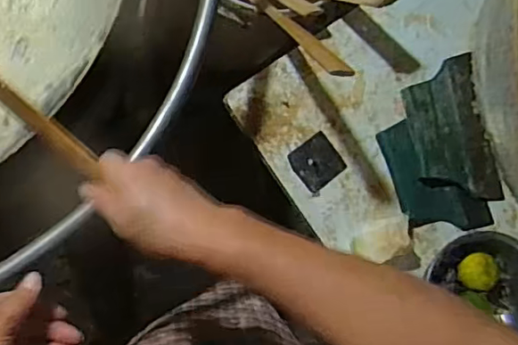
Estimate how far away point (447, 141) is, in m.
0.73
